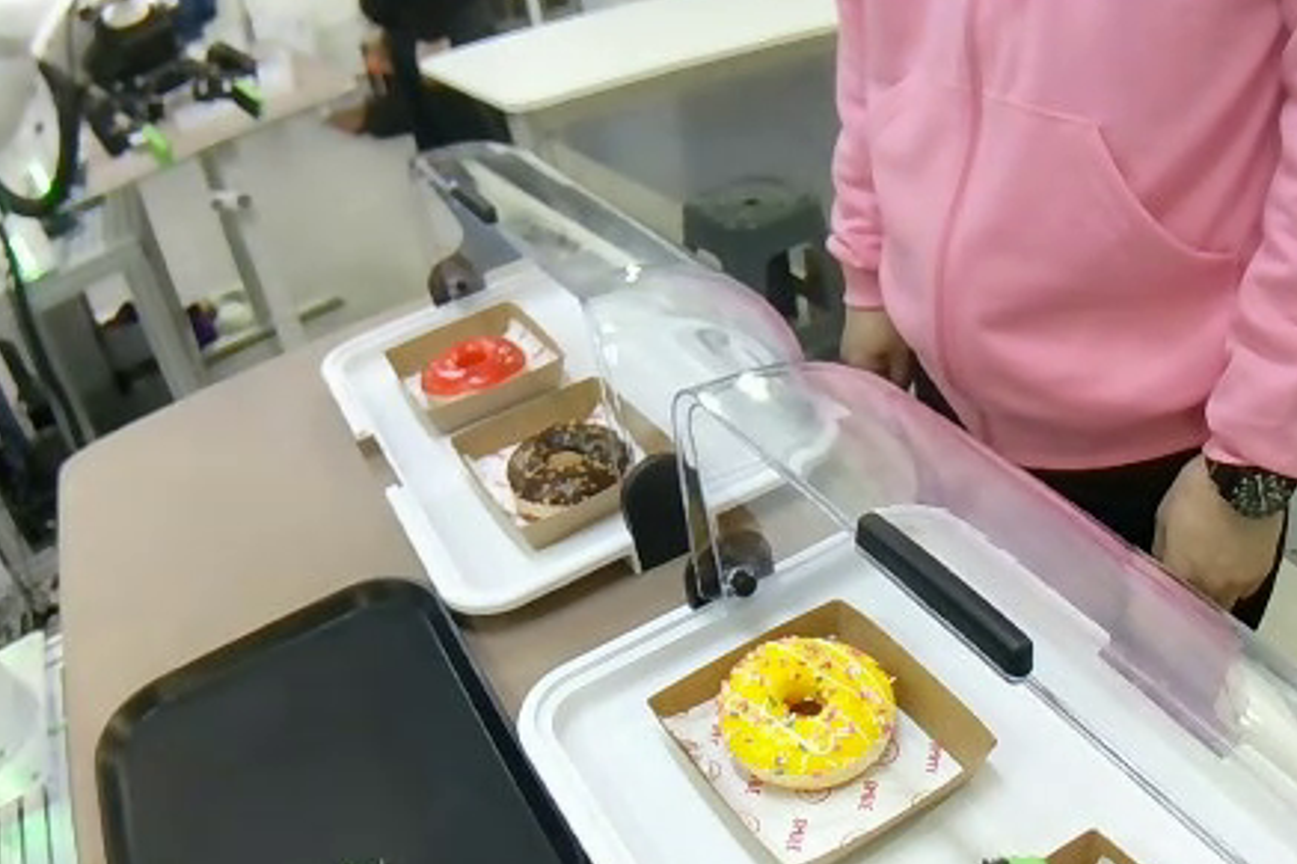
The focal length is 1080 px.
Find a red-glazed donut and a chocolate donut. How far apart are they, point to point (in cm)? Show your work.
Red-glazed donut: at (479, 363), depth ≈ 84.1 cm
Chocolate donut: at (565, 464), depth ≈ 73.9 cm
Gap across the image ≈ 12.7 cm
Depth gap = 84.1 - 73.9 = 10.2 cm
Straight-line distance = sqrt(gap across the image^2 + depth gap^2) = sqrt(12.7^2 + 10.2^2) = 16.3 cm
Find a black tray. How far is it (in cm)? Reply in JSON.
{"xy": [339, 740], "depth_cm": 62.6}
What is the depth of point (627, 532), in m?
0.685
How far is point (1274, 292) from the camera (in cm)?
48.3
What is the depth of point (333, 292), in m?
2.627
